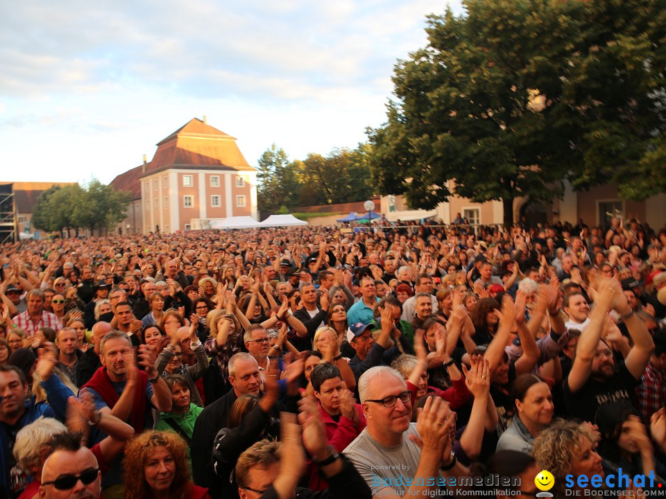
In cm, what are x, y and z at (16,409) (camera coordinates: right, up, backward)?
(-202, -103, -368)

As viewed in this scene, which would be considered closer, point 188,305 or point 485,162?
point 188,305

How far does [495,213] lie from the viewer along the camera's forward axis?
28.4 m

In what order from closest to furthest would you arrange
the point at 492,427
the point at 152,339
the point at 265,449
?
1. the point at 265,449
2. the point at 492,427
3. the point at 152,339

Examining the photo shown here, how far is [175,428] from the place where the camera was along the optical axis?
399cm

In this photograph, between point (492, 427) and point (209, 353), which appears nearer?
point (492, 427)

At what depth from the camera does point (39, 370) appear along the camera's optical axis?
3.67m

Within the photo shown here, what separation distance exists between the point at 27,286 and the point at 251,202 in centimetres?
6226

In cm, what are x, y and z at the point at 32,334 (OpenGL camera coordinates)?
(-377, -107, -723)

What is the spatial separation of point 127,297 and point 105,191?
60.8m

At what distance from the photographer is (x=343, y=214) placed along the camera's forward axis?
57.7 meters

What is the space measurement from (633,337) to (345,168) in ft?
215

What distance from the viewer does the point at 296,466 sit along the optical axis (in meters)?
2.26

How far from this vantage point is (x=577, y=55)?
18268 mm

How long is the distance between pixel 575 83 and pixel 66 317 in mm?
15802

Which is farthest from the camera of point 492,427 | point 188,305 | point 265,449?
point 188,305

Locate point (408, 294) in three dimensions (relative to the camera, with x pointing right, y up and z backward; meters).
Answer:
(0.99, -0.59, -7.64)

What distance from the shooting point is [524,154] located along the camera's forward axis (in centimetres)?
2001

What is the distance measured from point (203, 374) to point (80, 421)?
5.33 ft

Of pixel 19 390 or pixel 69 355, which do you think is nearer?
pixel 19 390

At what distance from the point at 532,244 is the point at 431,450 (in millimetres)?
12081

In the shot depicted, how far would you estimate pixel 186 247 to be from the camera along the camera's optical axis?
81.2ft

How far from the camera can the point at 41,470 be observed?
3.06m
